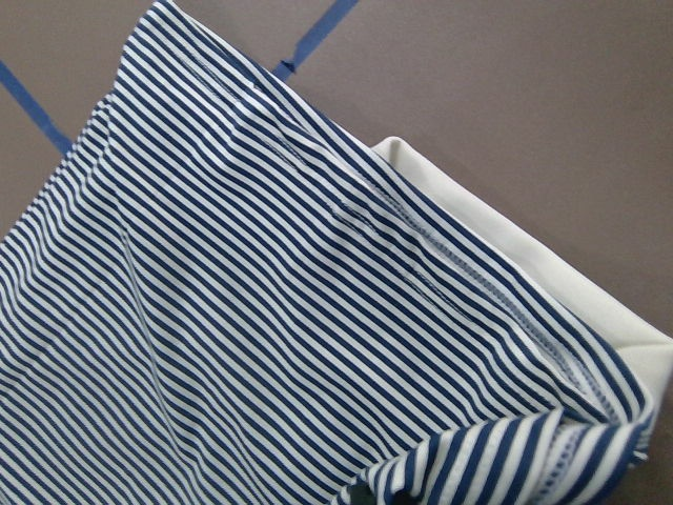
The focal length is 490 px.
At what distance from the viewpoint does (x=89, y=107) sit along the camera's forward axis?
29.3cm

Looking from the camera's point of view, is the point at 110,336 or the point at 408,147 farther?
the point at 110,336

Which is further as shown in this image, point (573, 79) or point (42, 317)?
point (42, 317)

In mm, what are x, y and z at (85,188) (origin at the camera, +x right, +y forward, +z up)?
(-144, 278, 35)

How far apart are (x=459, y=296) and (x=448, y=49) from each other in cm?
12.3

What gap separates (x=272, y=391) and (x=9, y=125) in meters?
0.237

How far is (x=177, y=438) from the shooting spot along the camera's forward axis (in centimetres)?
26.8

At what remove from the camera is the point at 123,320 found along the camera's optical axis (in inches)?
10.95

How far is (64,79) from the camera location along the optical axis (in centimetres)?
29.8

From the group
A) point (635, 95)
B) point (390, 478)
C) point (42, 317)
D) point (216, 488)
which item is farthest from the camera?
point (42, 317)

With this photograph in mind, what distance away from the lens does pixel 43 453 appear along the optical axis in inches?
11.42

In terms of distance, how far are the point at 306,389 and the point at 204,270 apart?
83 millimetres

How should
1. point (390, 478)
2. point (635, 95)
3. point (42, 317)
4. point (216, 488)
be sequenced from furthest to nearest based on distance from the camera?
point (42, 317) → point (216, 488) → point (635, 95) → point (390, 478)

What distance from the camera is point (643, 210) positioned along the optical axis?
22.0cm

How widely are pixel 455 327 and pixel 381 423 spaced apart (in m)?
0.059

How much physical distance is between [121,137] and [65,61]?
7.8 centimetres

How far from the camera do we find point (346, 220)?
237 mm

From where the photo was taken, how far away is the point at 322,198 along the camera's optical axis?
0.789 feet

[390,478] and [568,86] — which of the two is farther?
[568,86]

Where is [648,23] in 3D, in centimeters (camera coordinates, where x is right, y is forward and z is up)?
(14.4, 22.5, 10.6)

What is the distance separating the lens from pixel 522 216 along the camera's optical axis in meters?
0.230

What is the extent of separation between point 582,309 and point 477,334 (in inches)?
1.85

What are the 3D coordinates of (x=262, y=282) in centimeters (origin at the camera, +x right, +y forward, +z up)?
(-4.0, 25.5, -1.7)
